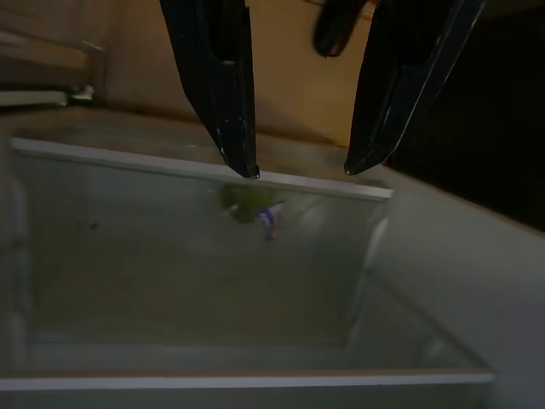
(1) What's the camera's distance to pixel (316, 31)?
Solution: about 26.8 in
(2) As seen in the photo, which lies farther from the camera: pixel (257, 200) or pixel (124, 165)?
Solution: pixel (257, 200)
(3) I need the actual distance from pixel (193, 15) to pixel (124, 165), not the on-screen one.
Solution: about 14.3 in
